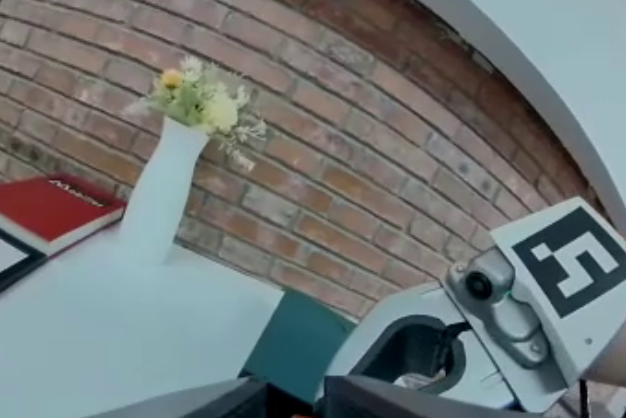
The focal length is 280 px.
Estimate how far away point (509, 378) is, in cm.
11.6
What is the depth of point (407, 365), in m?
0.179
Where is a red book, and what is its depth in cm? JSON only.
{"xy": [50, 212], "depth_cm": 35.4}
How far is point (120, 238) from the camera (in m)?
0.424
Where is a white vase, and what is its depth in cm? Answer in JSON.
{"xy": [157, 207], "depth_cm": 41.8}
